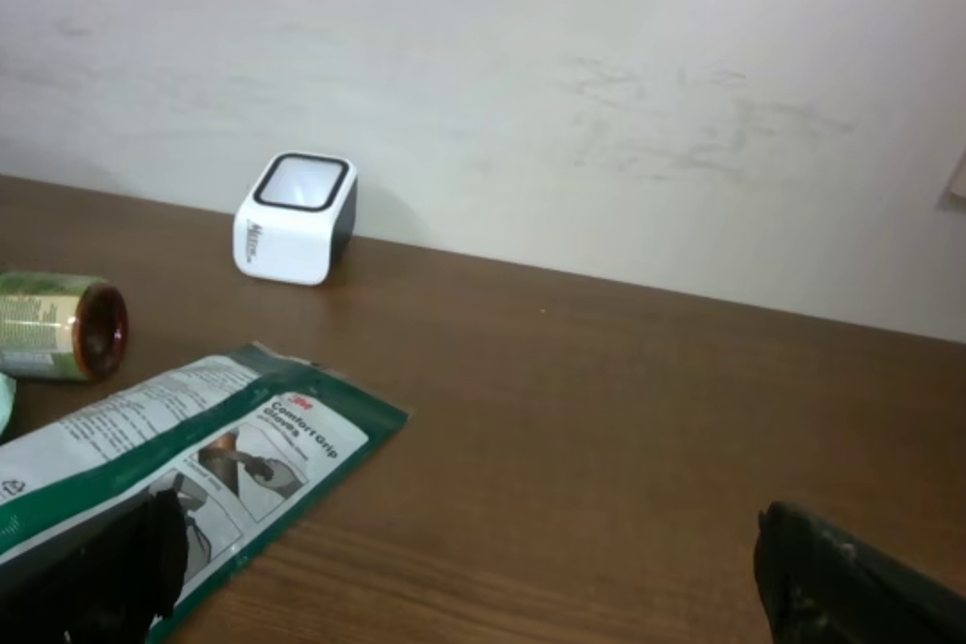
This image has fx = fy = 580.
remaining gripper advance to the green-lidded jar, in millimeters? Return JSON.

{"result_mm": 235}

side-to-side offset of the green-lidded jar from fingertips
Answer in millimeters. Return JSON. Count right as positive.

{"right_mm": -249}

